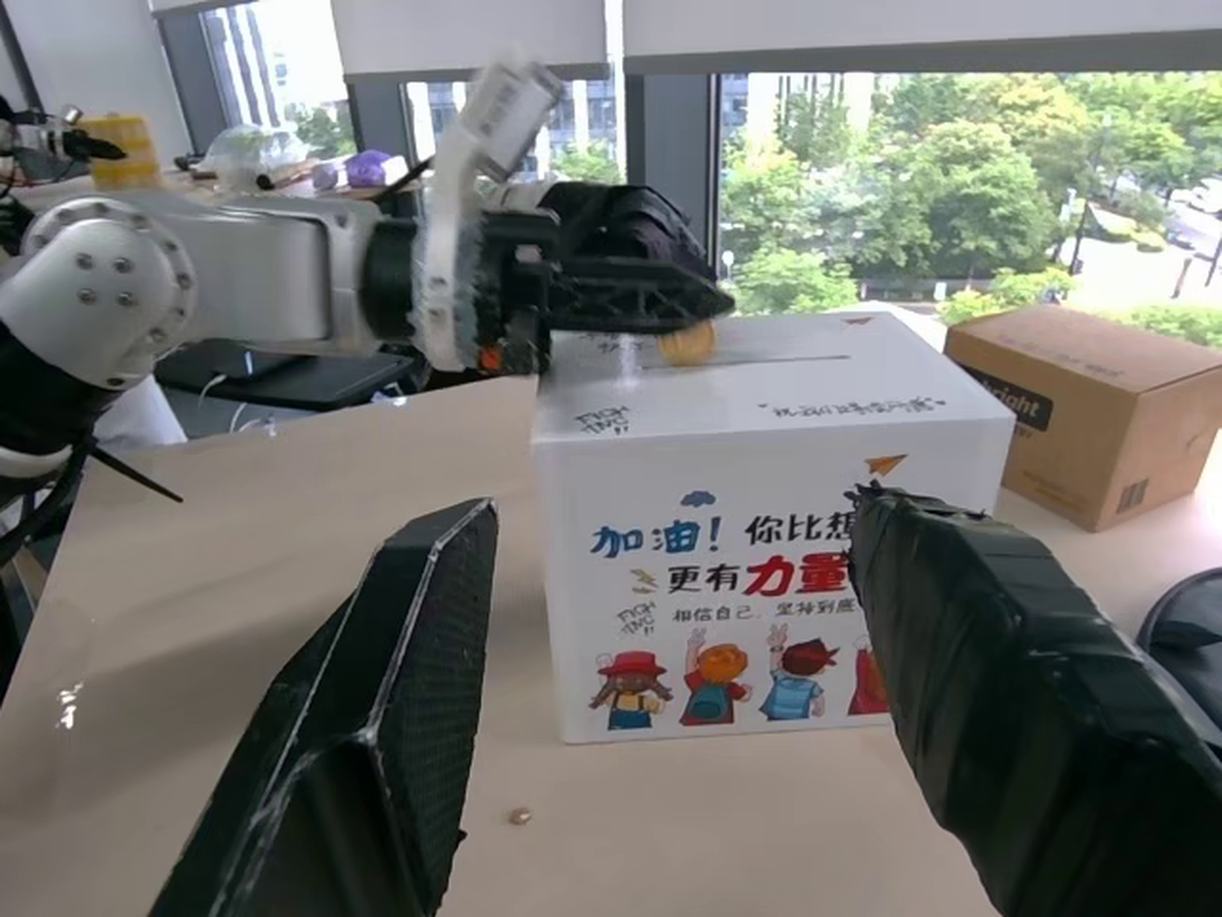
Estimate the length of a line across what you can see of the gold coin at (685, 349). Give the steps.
True size ≈ 2.1 cm
Opposite edges: (663, 357), (714, 339)
Size in pixels = √((714 − 663)² + (357 − 339)²) = 54 px
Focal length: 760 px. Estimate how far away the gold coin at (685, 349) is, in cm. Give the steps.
Distance = focal length × true size / size in pixels = 760 × 2.1 / 54 = 29.6 cm
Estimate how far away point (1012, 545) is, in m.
0.077
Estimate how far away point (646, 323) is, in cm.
28.8
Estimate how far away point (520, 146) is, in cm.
26.2
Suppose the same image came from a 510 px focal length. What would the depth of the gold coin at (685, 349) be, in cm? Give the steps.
Distance = focal length × true size / size in pixels = 510 × 2.1 / 54 = 19.8 cm
